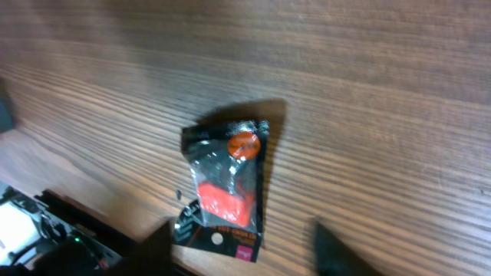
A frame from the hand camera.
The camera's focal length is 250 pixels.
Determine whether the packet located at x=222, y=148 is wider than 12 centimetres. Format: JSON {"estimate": false}
